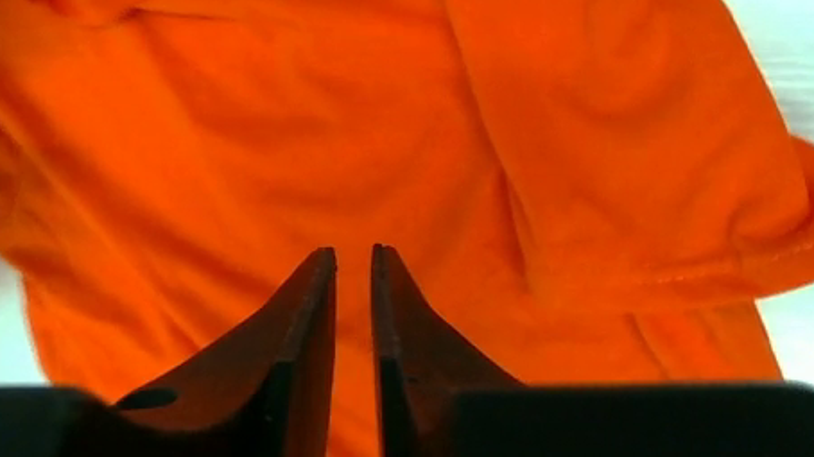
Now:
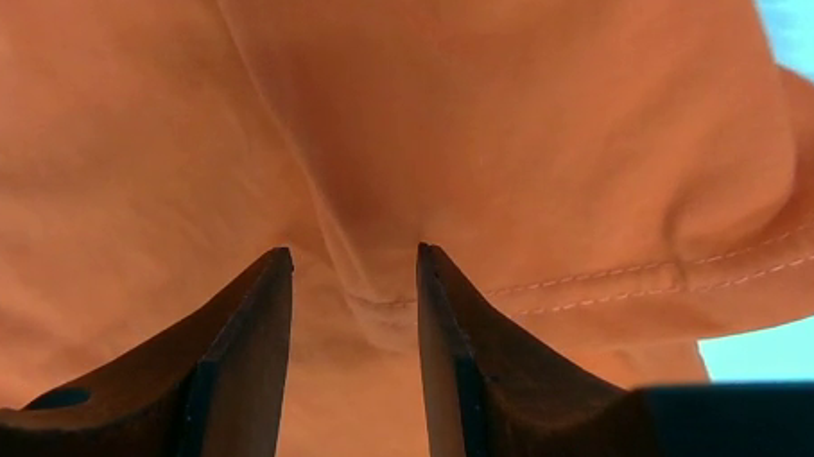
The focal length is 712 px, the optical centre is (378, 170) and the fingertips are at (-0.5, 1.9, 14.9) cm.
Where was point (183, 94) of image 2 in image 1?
[437, 149]
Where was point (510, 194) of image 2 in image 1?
[630, 207]
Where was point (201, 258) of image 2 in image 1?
[431, 256]
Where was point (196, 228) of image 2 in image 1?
[431, 235]
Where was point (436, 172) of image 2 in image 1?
[586, 192]
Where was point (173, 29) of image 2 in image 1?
[438, 112]
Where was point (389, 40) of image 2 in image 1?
[563, 114]
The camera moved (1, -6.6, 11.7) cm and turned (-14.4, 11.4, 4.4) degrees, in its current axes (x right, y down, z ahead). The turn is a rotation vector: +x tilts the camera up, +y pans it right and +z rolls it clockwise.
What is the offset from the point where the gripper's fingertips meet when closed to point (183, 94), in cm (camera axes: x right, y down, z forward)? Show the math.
Match in image 1: (437, 149)
Lens distortion: small
Without the rotation = (437, 149) rotated by (14.4, -11.4, -4.4) degrees = (285, -35)
Parallax in y = -35 - 94 = -129 px
Pixels from centre = -35 - 170 = -205 px
Depth = (focal length · move down - pixels from centre · move ahead) / parallax = (712 · (-6.6) - (-205) · 11.7) / (-129) = (-4699.2 - (-2398.5)) / (-129) = -2300.7 / (-129) = 17.8 cm
Right of the camera = (x - centre x) · depth / focal length = (183 - 378) · 17.8 / 712 = -4.9 cm
Down from the camera = (y - centre y) · depth / focal length = (94 - 170) · 17.8 / 712 = -1.9 cm
From the fingertips = (right, down, depth) - fingertips = (-4.9, -1.9, 17.8) - (-0.5, 1.9, 14.9) = (-4.4, -3.8, 2.9) cm
Between the fingers? no
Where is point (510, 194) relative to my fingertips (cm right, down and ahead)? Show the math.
Match in image 1: (630, 207)
Lens distortion: small
Without the rotation = (630, 207) rotated by (14.4, -11.4, -4.4) degrees = (477, 15)
Parallax in y = 15 - 194 = -179 px
Pixels from centre = 15 - 170 = -155 px
Depth = (focal length · move down - pixels from centre · move ahead) / parallax = (712 · (-6.6) - (-155) · 11.7) / (-179) = (-4699.2 - (-1813.5)) / (-179) = -2885.7 / (-179) = 16.1 cm
Right of the camera = (x - centre x) · depth / focal length = (510 - 378) · 16.1 / 712 = 3.0 cm
Down from the camera = (y - centre y) · depth / focal length = (194 - 170) · 16.1 / 712 = 0.5 cm
From the fingertips = (right, down, depth) - fingertips = (3.0, 0.5, 16.1) - (-0.5, 1.9, 14.9) = (3.5, -1.4, 1.2) cm
Between the fingers? no
